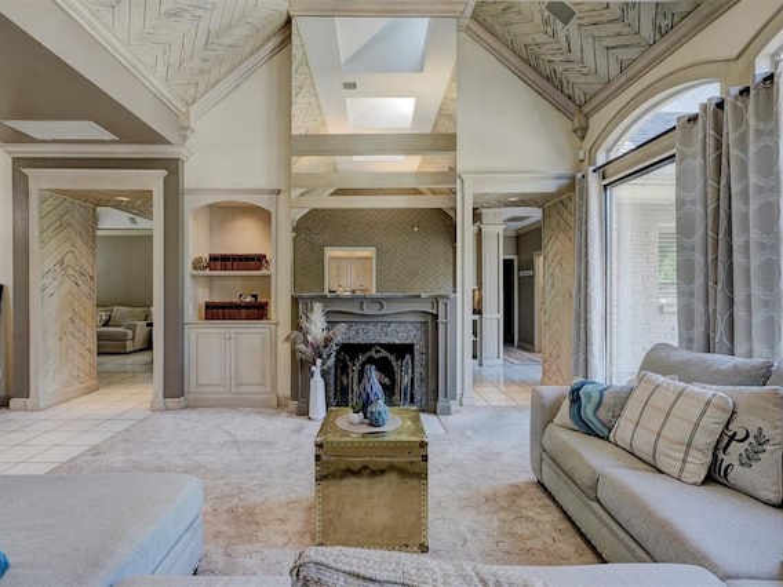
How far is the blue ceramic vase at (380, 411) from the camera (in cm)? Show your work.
Opposite edges: (378, 398), (378, 428)
Actual size ~ 15.8 cm
Size in the image = 428 - 398 = 30 px
Focal length ~ 420 px
Depth = focal length * actual size / size in the image = 420 * 15.8 / 30 = 221.2 cm
